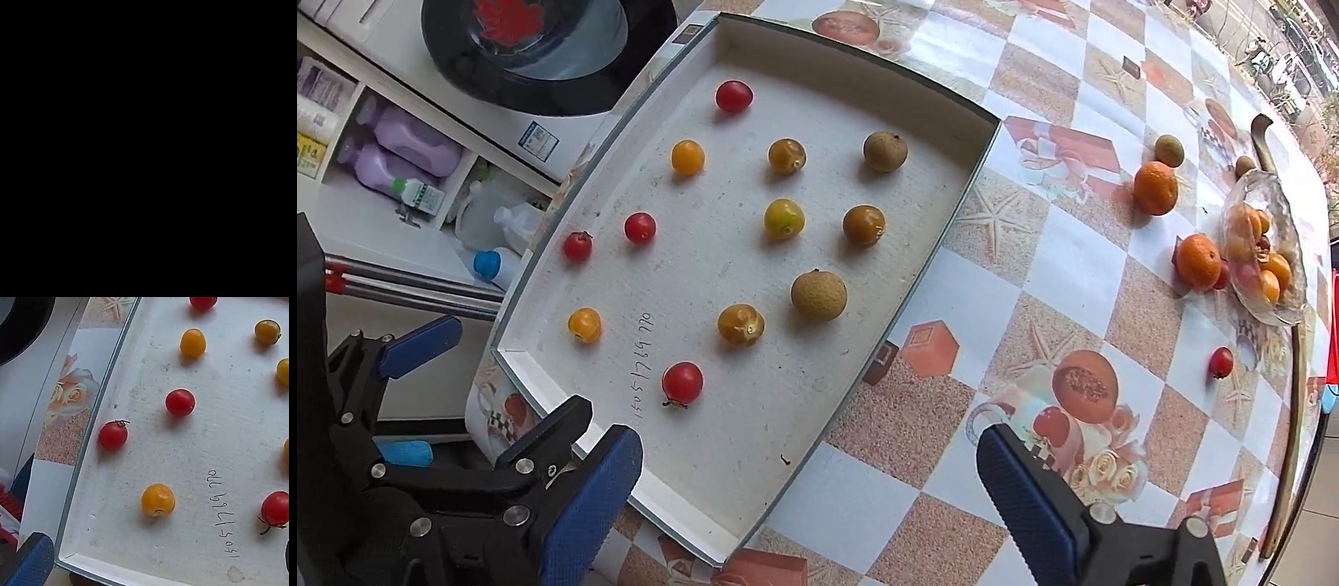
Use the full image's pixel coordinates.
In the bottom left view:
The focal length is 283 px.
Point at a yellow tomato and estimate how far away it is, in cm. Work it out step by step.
Position in the image: (157, 499)
Opposite edges: (140, 500), (175, 500)
Size in pixels = 175 - 140 = 35 px
Real size ≈ 2.2 cm
Depth = focal length · real size / size in pixels = 283 · 2.2 / 35 = 17.8 cm
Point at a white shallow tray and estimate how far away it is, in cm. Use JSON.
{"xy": [166, 583], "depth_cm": 17.9}
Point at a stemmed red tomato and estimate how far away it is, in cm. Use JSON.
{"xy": [276, 507], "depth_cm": 17.5}
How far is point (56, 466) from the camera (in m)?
0.210
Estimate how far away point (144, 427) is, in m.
0.208
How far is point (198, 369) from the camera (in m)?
0.216
